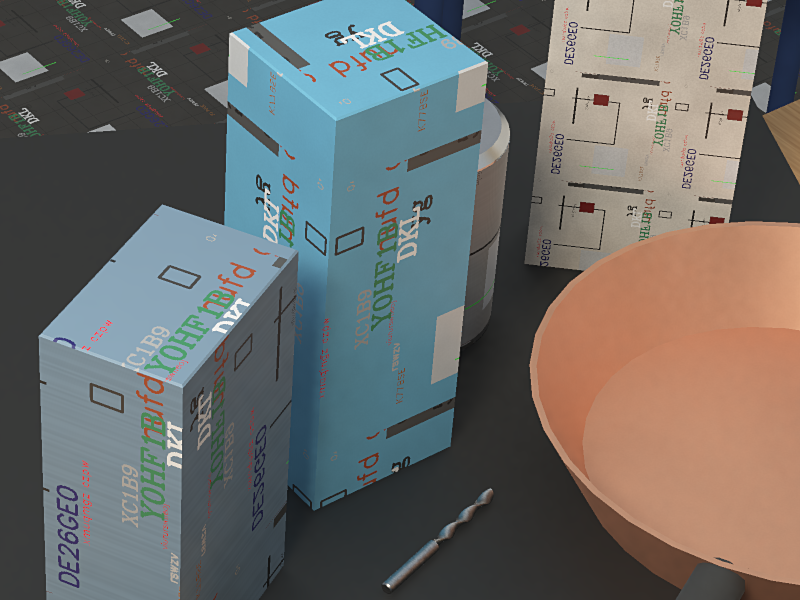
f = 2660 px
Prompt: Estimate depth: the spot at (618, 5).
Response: About 1172 mm

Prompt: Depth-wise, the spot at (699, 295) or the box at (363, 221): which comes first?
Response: The box at (363, 221)

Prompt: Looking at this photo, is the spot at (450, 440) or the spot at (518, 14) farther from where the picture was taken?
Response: The spot at (518, 14)

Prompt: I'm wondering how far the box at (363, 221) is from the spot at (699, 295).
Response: About 241 mm

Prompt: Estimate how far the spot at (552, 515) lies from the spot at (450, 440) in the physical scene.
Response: About 59 mm

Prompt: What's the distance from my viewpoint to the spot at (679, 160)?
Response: About 1219 mm

